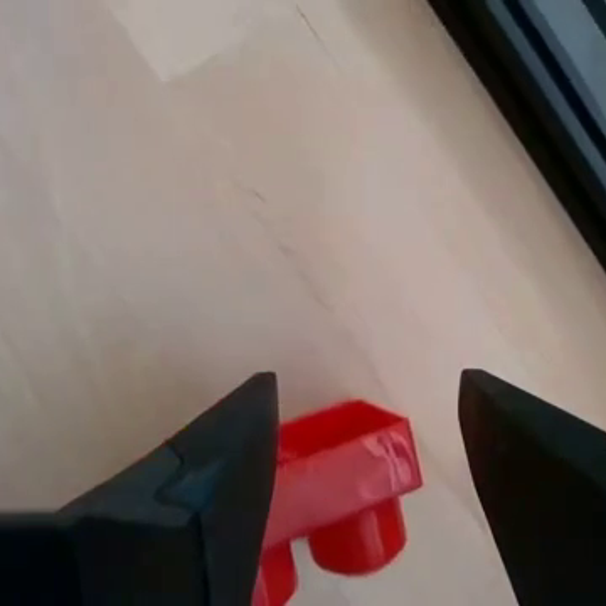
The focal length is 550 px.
Q1. Which way and how far, horizontally and vertically, to line the fingers up with the red brick at (340, 490)?
A1. Shift 0.003 m to the left and 0.033 m down.

Q2. i need the depth for the red brick at (340, 490)
A2. Somewhere near 0.132 m.

